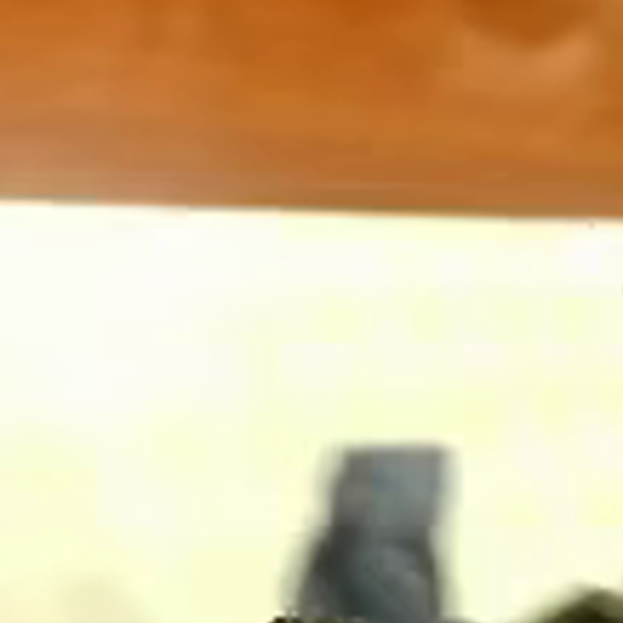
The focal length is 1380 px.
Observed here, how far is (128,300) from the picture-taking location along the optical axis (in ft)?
2.378

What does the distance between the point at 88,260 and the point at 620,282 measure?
0.454 m

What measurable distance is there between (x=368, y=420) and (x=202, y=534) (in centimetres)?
14.9

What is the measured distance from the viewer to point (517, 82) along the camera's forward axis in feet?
3.634

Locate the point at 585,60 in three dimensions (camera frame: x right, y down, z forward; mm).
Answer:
(234, -214, 1197)

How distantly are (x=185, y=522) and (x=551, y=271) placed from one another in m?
0.411

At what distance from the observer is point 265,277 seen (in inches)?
31.38

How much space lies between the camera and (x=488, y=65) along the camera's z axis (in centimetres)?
109.7

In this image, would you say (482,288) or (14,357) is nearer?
(14,357)

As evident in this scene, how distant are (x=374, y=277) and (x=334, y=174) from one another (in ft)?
0.277

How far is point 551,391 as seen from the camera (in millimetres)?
895

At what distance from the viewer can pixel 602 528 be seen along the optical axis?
2.777 feet

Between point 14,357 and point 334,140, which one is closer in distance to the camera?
point 14,357

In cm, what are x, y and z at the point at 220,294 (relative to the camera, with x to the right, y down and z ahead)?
(-5.1, -0.9, 76.7)

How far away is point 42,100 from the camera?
0.784 meters

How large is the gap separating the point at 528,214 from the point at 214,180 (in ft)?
0.913

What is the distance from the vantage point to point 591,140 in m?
1.124

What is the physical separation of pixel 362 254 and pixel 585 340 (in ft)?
0.626

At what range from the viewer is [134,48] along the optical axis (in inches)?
33.79

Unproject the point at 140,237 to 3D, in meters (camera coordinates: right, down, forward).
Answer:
(-0.093, -0.040, 0.757)
